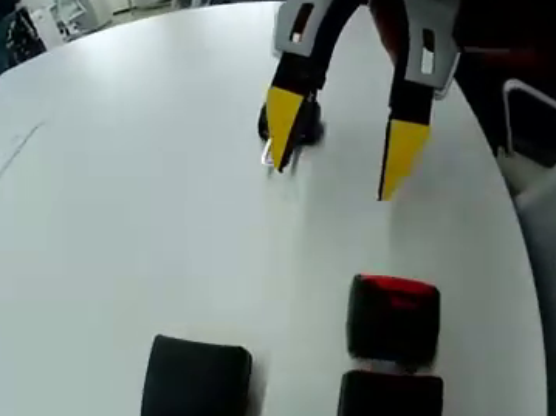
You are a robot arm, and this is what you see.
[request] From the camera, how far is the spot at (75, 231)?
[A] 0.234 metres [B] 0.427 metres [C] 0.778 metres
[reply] A
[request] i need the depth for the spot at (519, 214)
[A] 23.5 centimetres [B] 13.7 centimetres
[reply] A
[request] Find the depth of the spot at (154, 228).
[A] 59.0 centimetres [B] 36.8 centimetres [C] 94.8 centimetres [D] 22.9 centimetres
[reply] D
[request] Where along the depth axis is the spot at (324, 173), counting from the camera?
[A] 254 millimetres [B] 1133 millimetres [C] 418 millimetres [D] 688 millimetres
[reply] A
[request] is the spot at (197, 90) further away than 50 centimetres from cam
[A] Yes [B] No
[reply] B
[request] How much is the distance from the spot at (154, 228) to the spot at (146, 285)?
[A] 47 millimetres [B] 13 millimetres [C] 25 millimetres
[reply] A
